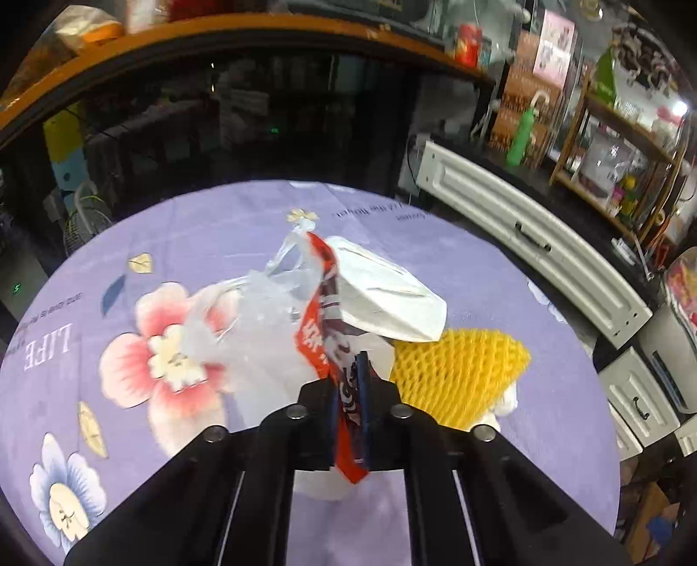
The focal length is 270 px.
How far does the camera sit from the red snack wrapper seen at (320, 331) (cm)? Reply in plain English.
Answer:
The camera is 13.0 centimetres from the red snack wrapper seen at (320, 331).
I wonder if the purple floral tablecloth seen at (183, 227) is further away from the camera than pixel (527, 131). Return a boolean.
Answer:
false
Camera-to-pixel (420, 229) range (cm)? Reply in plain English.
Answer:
Around 33.3 centimetres.
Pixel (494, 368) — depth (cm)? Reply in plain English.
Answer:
Its depth is about 13.3 centimetres.
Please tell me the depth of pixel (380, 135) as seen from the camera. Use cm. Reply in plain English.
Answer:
114.6 centimetres or so.
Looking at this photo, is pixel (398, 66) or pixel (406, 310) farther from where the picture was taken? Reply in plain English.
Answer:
Pixel (398, 66) is farther.
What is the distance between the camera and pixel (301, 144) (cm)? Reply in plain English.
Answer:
The camera is 126.0 centimetres from pixel (301, 144).
